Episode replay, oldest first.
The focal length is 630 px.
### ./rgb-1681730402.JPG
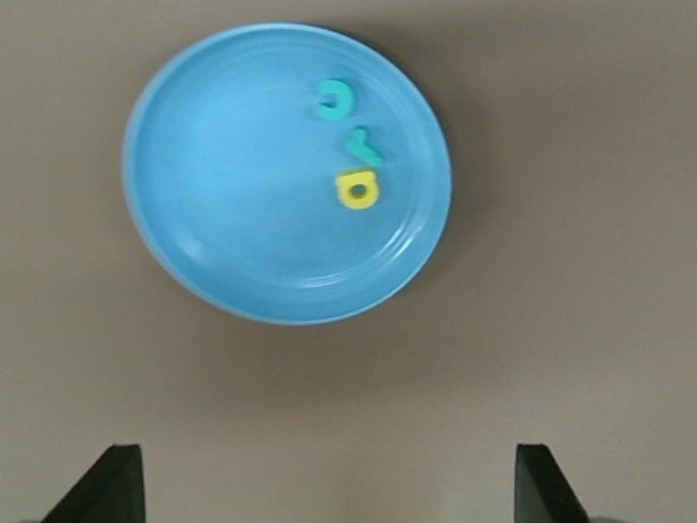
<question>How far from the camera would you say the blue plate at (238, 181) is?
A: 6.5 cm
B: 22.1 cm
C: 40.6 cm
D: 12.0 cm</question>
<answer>C: 40.6 cm</answer>
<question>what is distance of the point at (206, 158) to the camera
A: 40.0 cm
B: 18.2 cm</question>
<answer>A: 40.0 cm</answer>
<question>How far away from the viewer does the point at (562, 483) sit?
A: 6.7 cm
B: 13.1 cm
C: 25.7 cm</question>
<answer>B: 13.1 cm</answer>
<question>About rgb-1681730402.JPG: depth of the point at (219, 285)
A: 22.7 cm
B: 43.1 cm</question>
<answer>B: 43.1 cm</answer>
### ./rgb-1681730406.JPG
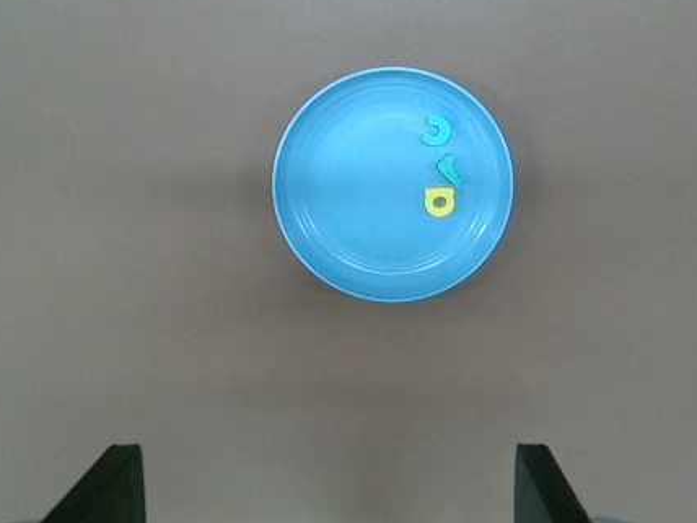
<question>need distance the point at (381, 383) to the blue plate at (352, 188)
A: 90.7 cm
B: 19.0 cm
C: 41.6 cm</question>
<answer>B: 19.0 cm</answer>
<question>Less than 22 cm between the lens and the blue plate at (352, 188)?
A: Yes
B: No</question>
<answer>B: No</answer>
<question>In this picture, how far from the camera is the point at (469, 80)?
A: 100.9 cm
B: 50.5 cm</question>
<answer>B: 50.5 cm</answer>
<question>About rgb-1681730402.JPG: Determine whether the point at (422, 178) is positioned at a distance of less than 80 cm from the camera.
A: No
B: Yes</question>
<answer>B: Yes</answer>
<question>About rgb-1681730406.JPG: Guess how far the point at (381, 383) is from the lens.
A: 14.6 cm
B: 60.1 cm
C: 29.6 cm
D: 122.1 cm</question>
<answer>B: 60.1 cm</answer>
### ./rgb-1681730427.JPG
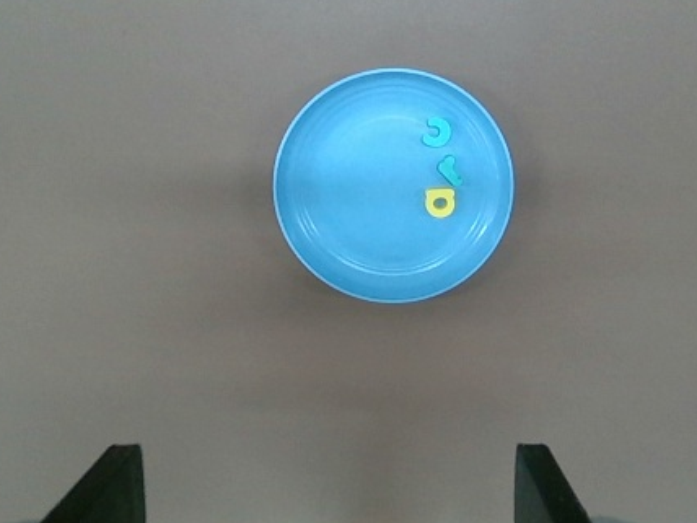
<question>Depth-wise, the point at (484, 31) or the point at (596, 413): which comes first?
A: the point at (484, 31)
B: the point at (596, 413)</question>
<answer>A: the point at (484, 31)</answer>
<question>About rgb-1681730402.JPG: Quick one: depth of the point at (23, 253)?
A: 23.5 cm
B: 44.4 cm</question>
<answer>B: 44.4 cm</answer>
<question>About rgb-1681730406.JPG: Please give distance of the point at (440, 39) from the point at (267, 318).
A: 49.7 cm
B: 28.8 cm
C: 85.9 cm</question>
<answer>B: 28.8 cm</answer>
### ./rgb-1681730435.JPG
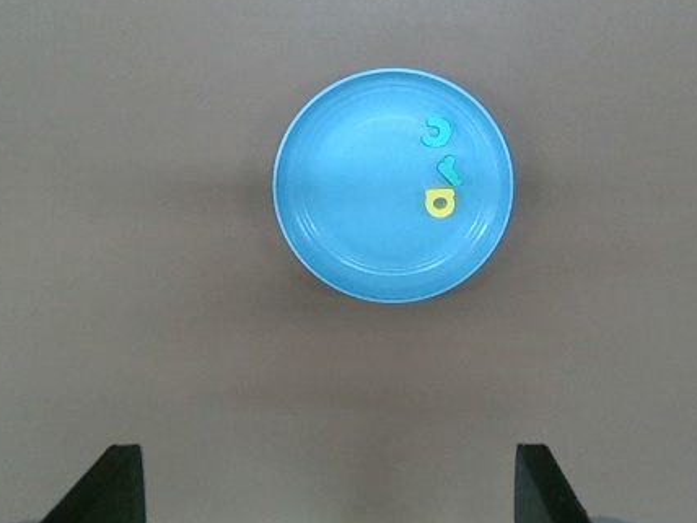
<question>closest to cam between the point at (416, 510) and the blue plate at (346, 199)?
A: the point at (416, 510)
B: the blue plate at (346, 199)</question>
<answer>B: the blue plate at (346, 199)</answer>
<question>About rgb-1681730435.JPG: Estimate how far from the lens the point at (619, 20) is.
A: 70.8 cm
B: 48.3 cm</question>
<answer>B: 48.3 cm</answer>
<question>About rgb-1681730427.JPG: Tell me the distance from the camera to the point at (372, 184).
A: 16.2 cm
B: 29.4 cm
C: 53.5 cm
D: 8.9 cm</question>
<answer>C: 53.5 cm</answer>
